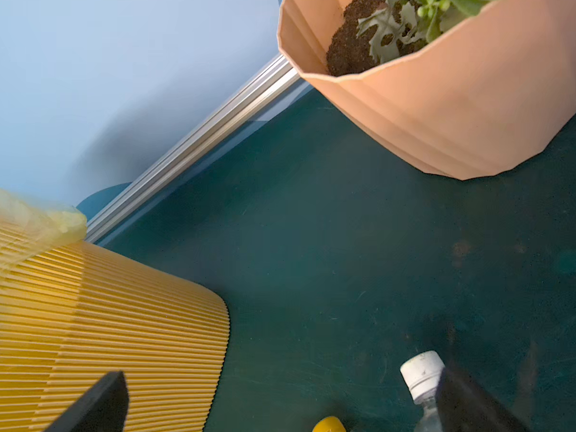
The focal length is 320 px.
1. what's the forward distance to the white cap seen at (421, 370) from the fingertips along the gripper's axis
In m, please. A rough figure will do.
Still 0.09 meters.
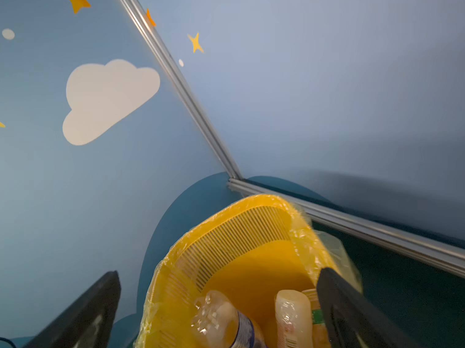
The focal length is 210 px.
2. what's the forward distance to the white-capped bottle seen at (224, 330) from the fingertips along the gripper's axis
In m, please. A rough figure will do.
Still 0.11 meters.
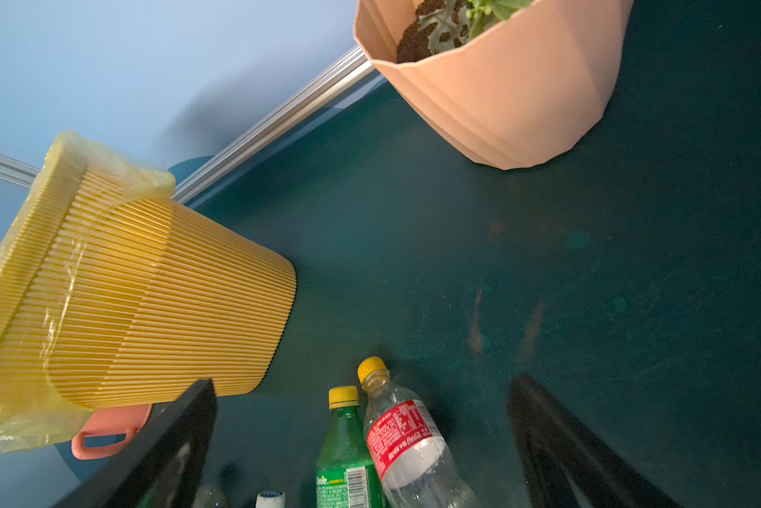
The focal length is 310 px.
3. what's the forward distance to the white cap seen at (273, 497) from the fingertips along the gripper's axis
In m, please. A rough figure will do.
Still 0.10 meters.
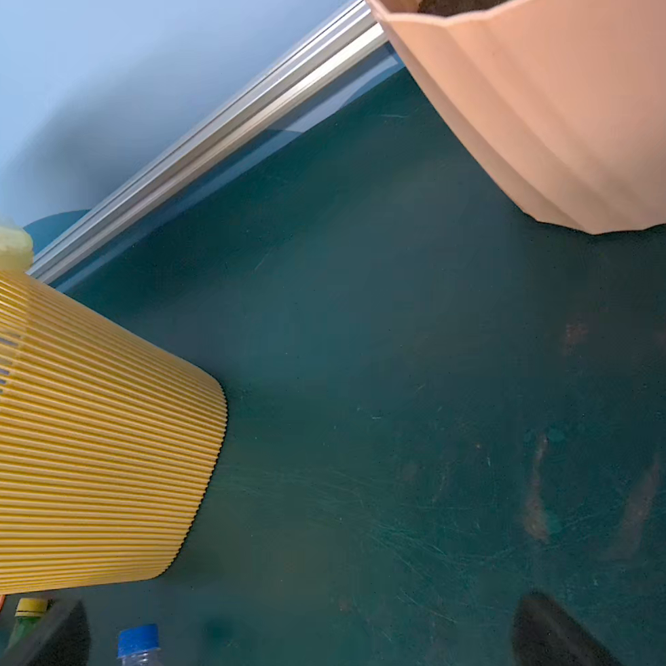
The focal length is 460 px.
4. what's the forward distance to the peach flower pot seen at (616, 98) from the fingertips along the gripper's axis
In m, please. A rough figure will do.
Still 0.14 meters.
